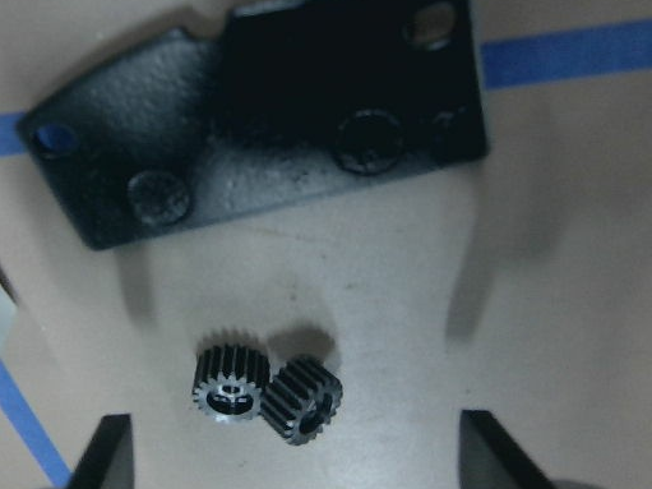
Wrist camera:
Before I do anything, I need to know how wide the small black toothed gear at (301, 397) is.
roughly 2.1 centimeters

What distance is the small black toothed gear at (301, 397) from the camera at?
roughly 15.6 centimeters

